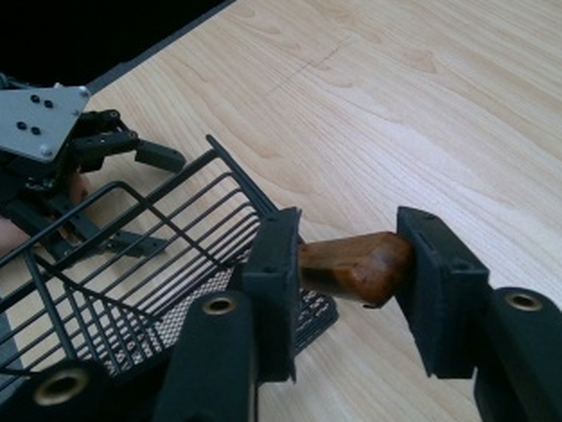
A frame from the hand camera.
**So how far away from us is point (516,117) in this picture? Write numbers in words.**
thirty centimetres

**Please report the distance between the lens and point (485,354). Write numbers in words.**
seven centimetres

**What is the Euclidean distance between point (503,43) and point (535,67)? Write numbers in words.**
four centimetres

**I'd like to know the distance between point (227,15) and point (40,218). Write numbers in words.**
thirty-one centimetres

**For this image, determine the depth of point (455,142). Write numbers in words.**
thirty centimetres

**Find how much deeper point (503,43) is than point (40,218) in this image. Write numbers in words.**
six centimetres

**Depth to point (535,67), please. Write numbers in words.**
thirty-two centimetres

